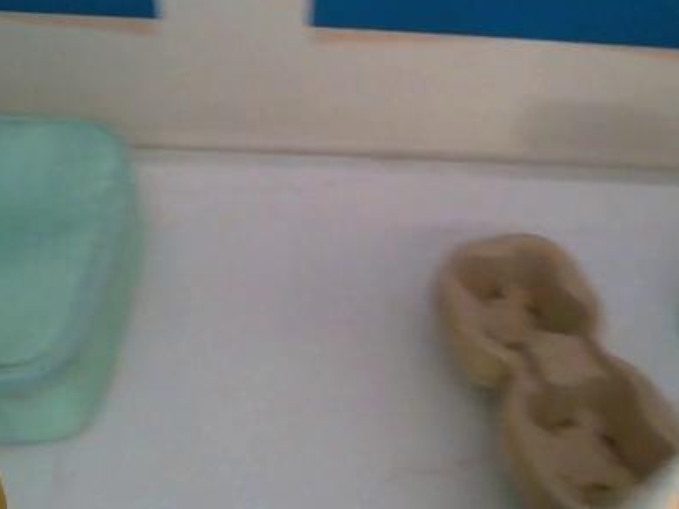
### Work out how far left or right the carrier at x=546, y=380 is from the claw.
5.3 in to the right.

### What's the approach distance from the fingertips to the carrier at x=546, y=380?
11.2 in.

